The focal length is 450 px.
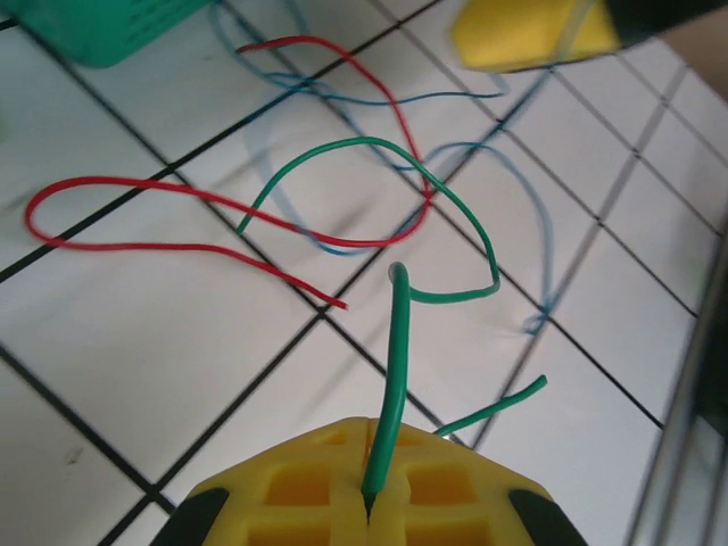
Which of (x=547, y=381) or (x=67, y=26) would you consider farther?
(x=547, y=381)

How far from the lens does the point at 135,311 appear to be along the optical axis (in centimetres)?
18.6

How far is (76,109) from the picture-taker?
0.676ft

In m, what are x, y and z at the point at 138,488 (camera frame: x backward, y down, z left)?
(-0.164, 0.078, 0.082)

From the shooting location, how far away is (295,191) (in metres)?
0.235

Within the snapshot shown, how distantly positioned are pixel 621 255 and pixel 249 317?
0.263 m

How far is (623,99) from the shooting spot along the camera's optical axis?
39.5 cm

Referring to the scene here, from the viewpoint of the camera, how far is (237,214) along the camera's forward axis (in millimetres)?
218

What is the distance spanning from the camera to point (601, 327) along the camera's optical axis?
28.3 centimetres

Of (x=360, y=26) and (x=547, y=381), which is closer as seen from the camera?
(x=547, y=381)

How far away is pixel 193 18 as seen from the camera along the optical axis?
9.82 inches

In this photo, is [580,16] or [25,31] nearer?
[580,16]

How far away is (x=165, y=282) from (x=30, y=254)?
52 mm

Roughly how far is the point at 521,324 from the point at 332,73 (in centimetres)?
18.8

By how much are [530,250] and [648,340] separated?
10.3cm

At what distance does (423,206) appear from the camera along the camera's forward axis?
0.863 ft

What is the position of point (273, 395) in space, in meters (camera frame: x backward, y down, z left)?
(-0.194, 0.052, 0.038)
